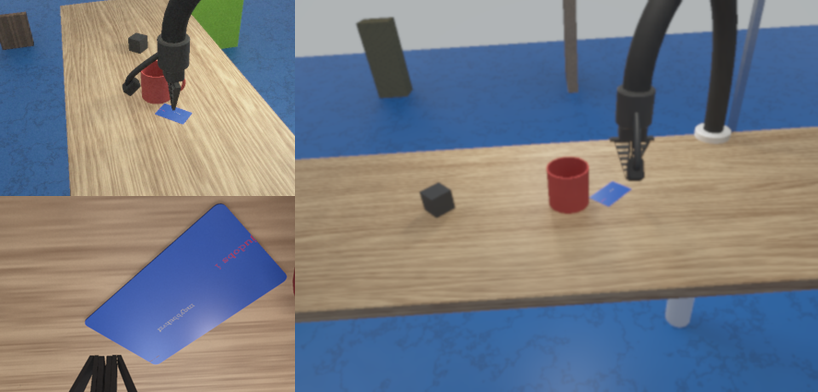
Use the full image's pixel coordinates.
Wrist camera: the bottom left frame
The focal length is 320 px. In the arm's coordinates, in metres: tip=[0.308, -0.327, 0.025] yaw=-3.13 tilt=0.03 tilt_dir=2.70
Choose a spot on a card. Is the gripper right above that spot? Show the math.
Card: pixel (188, 288)
Where the gripper would land: (108, 286)
Error right in the picture ≈ 0.038 m
Error up in the picture ≈ -0.002 m
Picture right, in the arm's axes = (cos(yaw), sin(yaw)) = (cos(-3.13), sin(-3.13)) = (-1.000, -0.012)
Picture up, in the arm's axes = (-sin(yaw), cos(yaw)) = (0.012, -1.000)
Move = error right * picture right + error up * picture up = 0.038 * (-1.000, -0.012) + (-0.002) * (0.012, -1.000) = (-0.038, 0.002) m
New position = tip + move = (0.308, -0.327) + (-0.038, 0.002) = (0.270, -0.325) m
Distance to move = sqrt((-0.038)^2 + 0.002^2) = 0.038 m
Lined up (within 0.02 m)? 0.038 >= 0.02, so no
